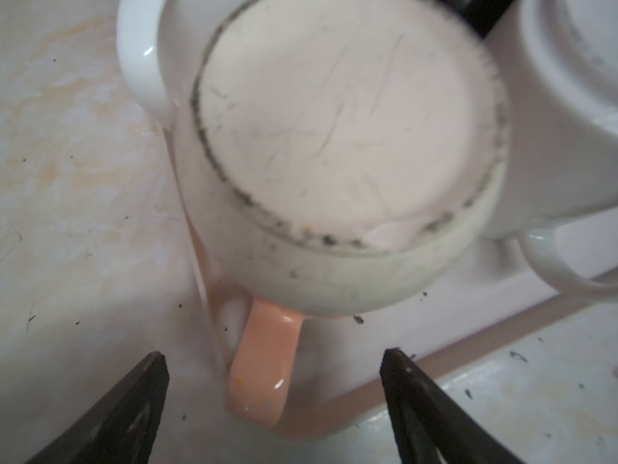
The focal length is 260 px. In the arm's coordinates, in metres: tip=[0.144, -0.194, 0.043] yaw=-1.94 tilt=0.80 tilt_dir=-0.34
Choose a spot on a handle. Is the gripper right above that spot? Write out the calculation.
Handle: at (260, 371)
Spot straight below the gripper: (269, 370)
Error right in the picture ≈ -0.003 m
Error up in the picture ≈ 0.002 m
Picture right, in the arm's axes = (cos(yaw), sin(yaw)) = (cos(-1.94), sin(-1.94)) = (-0.361, -0.933)
Picture up, in the arm's axes = (-sin(yaw), cos(yaw)) = (0.933, -0.361)
Move = error right × picture right + error up × picture up = -0.003 × (-0.361, -0.933) + 0.002 × (0.933, -0.361) = (0.003, 0.002) m
New position = tip + move = (0.144, -0.194) + (0.003, 0.002) = (0.147, -0.192) m
Length of the move = √(0.003² + 0.002²) = 0.004 m
Lined up (within 0.02 m)? 0.004 < 0.02, so yes
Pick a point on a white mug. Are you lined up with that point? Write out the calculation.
White mug: at (562, 45)
Spot straight below the gripper: (269, 370)
Error right in the picture ≈ 0.090 m
Error up in the picture ≈ 0.088 m
Picture right, in the arm's axes = (cos(yaw), sin(yaw)) = (cos(-1.94), sin(-1.94)) = (-0.361, -0.933)
Picture up, in the arm's axes = (-sin(yaw), cos(yaw)) = (0.933, -0.361)
Move = error right × picture right + error up × picture up = 0.090 × (-0.361, -0.933) + 0.088 × (0.933, -0.361) = (0.050, -0.116) m
New position = tip + move = (0.144, -0.194) + (0.050, -0.116) = (0.194, -0.310) m
Length of the move = √(0.050² + (-0.116)²) = 0.126 m
Lined up (within 0.02 m)? 0.126 ≥ 0.02, so no
